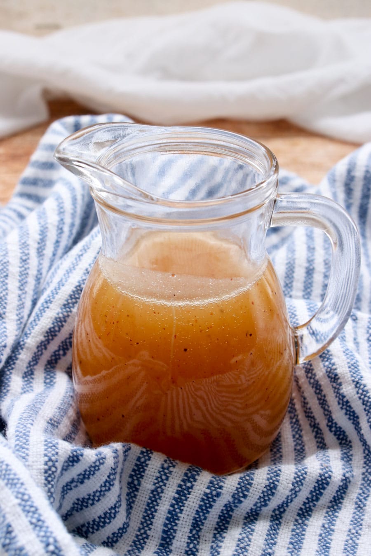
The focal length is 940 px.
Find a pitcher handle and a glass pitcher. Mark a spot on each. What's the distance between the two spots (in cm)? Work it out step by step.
Pitcher handle: at (339, 266), depth ≈ 35.4 cm
Glass pitcher: at (194, 292), depth ≈ 32.8 cm
Gap in the image plane ≈ 5.6 cm
Depth gap = 35.4 - 32.8 = 2.6 cm
Straight-line distance = √(gap in the image plane² + depth gap²) = √(5.6² + 2.6²) = 6.2 cm
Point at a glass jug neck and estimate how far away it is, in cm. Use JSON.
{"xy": [172, 173], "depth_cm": 37.5}
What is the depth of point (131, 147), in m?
0.358
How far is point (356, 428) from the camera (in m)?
0.375
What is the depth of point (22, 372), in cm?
38.6
